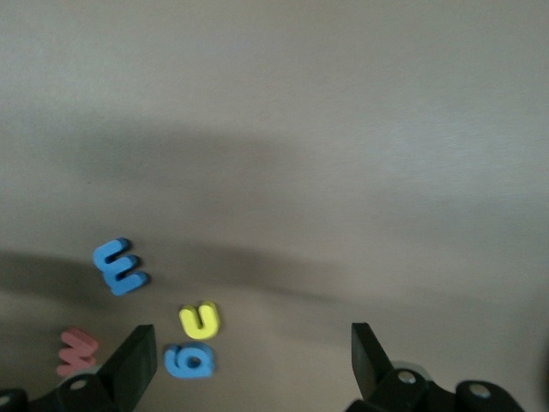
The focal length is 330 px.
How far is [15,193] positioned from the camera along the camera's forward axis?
230 mm

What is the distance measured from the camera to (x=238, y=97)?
8.40 inches

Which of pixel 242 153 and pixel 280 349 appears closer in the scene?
pixel 242 153

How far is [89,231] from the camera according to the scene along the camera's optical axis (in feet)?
0.762

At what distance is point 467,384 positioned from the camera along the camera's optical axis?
0.098m

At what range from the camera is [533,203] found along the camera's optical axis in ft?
0.710

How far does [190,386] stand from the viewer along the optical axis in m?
0.249

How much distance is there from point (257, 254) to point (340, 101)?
0.377 feet

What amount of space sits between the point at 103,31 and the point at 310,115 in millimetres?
143

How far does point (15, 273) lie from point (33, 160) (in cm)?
8.5

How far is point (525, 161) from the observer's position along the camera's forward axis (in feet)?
0.696

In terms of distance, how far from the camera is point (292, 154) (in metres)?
0.218

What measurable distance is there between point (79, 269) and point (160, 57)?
15.9cm

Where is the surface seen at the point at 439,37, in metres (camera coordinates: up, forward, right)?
(0.105, 0.202, 0.100)

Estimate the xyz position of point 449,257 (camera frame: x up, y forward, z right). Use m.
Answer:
(-0.034, 0.225, 0.118)

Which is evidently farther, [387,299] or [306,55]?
[387,299]

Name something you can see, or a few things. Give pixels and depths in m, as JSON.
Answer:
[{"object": "yellow letter", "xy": [202, 320], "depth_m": 0.240}]
